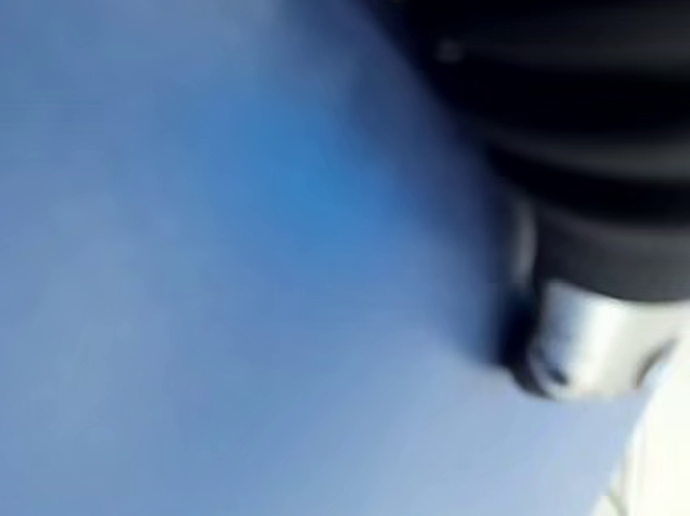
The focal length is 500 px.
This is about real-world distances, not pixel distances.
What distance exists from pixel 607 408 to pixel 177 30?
120 mm

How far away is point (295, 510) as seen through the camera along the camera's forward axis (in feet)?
0.237

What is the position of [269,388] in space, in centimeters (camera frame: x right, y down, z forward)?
(-1.0, 1.7, 6.4)

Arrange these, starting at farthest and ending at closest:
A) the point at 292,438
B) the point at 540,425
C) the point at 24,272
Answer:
the point at 540,425
the point at 292,438
the point at 24,272

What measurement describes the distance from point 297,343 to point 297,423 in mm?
12

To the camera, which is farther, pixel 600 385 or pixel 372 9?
pixel 600 385

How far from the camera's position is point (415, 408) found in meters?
0.082

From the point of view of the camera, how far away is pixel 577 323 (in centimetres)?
7.1

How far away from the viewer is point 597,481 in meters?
0.133

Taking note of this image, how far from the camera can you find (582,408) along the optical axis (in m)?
0.112

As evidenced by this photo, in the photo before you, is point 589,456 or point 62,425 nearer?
point 62,425

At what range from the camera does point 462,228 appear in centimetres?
7.5

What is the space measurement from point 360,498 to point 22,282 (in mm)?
59

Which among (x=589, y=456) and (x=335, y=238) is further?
(x=589, y=456)

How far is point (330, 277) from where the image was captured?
0.212 feet

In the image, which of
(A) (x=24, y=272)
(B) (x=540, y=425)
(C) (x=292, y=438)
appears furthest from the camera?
(B) (x=540, y=425)

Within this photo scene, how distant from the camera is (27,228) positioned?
0.150ft

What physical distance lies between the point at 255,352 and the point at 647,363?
0.059 metres

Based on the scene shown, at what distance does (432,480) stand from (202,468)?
0.047 meters

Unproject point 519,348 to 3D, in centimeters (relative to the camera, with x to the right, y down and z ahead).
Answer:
(3.1, 1.6, 9.0)

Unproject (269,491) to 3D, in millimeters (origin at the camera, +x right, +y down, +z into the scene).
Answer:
(-10, 32, 67)

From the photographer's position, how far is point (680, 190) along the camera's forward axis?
0.168 ft

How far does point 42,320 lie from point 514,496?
10.3cm
